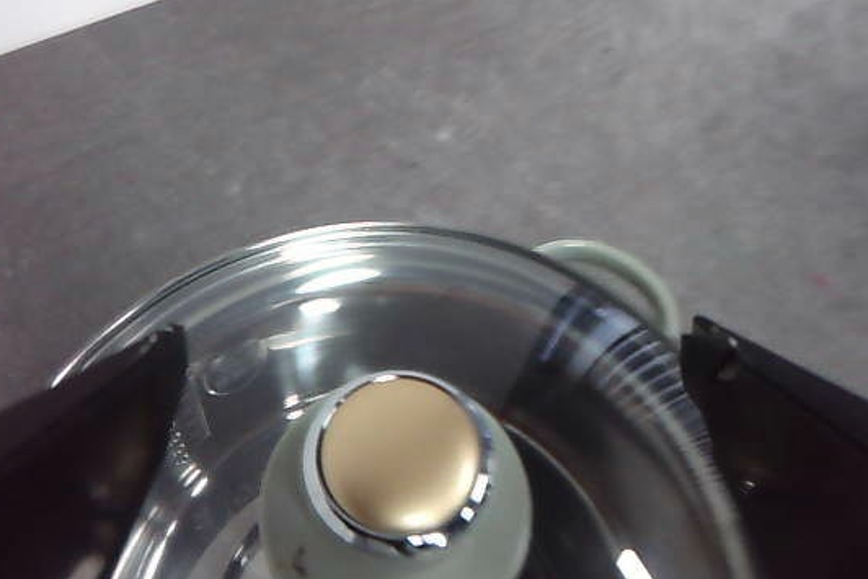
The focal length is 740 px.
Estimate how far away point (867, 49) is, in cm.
65.6
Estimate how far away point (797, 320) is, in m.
0.449
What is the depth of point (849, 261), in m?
0.484
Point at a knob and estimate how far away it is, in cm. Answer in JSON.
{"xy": [402, 464], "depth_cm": 17.8}
